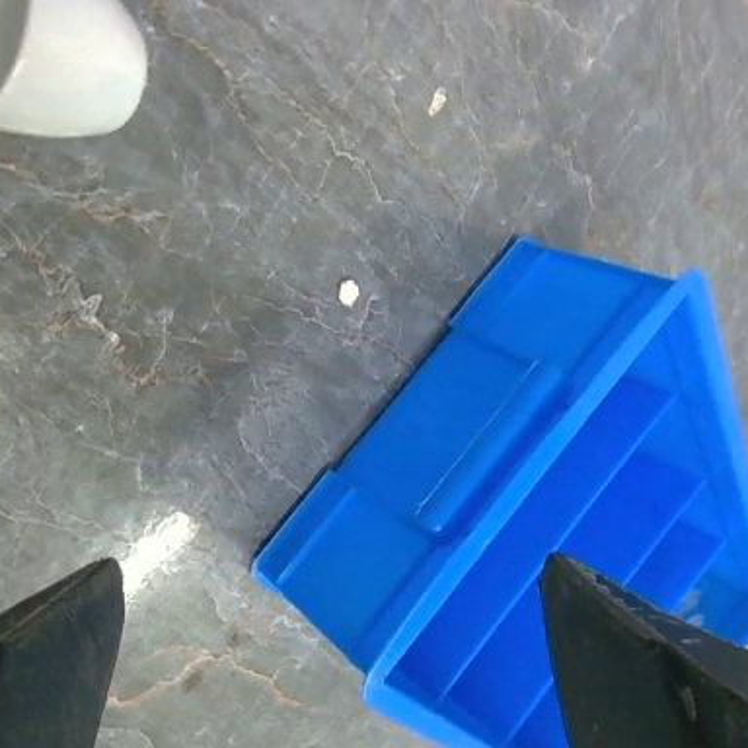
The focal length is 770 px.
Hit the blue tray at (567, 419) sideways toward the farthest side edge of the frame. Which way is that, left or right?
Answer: left
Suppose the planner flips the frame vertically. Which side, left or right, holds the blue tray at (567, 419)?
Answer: right
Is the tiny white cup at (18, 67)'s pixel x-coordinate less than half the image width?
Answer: yes
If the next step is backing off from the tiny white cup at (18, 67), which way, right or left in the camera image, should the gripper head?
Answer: right
